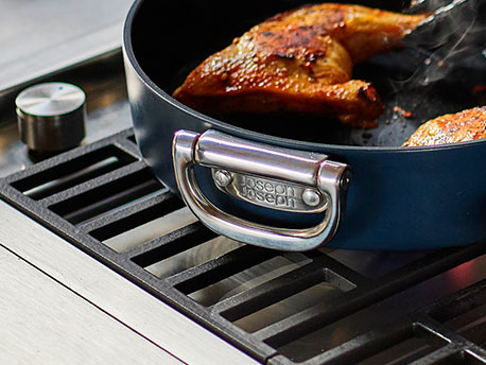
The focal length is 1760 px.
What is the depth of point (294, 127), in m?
0.92
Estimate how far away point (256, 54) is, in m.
0.92
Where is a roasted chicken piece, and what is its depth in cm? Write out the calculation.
Position in the image: (299, 65)
Edges: (174, 94), (424, 16)
Apparent size = √((424 - 174)² + (94 - 16)²) = 262 px
Physical size ≈ 13.7 cm
Distance from the camera = focal length × physical size / apparent size = 1760 × 13.7 / 262 = 92.0 cm
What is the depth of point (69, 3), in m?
1.05
